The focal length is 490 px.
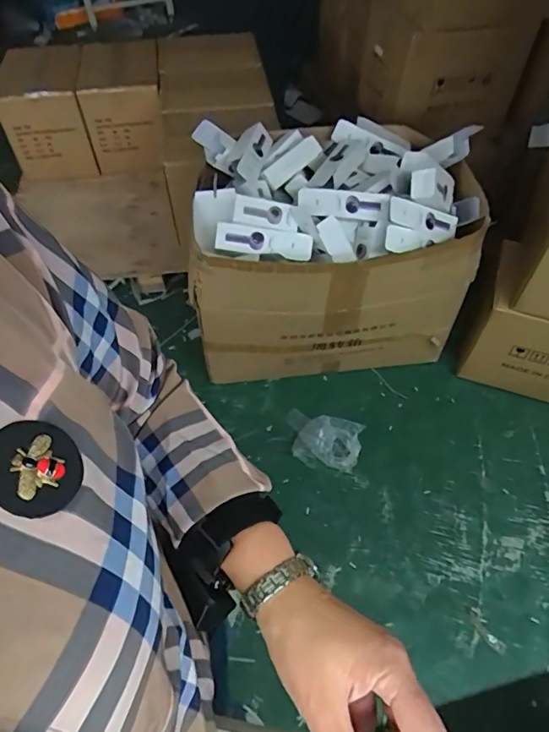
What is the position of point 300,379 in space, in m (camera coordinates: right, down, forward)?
(0.089, 0.045, 1.711)

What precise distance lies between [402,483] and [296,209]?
85.8 cm

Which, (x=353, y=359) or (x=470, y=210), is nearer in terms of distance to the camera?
(x=470, y=210)

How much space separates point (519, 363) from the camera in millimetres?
1566

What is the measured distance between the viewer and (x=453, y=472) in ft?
4.981

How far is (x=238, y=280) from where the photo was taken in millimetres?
1263

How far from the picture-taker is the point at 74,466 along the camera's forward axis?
0.612ft

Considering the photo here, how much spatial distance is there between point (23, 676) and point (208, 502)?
19.7 cm

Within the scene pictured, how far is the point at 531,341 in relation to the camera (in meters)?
1.472

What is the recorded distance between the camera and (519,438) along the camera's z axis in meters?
1.576

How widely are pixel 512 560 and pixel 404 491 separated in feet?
1.098

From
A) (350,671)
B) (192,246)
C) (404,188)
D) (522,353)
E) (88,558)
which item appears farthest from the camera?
(522,353)

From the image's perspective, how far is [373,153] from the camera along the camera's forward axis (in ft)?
5.175

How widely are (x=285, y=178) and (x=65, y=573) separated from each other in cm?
137.4

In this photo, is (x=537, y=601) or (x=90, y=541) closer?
(x=90, y=541)

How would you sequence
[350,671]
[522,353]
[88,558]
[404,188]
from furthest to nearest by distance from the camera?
[522,353], [404,188], [350,671], [88,558]

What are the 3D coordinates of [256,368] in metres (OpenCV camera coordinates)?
(-0.061, 0.010, 1.650)

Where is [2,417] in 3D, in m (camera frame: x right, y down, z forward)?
(-0.097, 0.018, 0.176)

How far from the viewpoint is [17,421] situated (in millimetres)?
179

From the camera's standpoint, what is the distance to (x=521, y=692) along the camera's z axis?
119.7cm

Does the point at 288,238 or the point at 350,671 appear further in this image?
the point at 288,238

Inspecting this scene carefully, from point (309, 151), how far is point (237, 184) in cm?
22.5

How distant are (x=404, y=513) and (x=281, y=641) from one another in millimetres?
1241
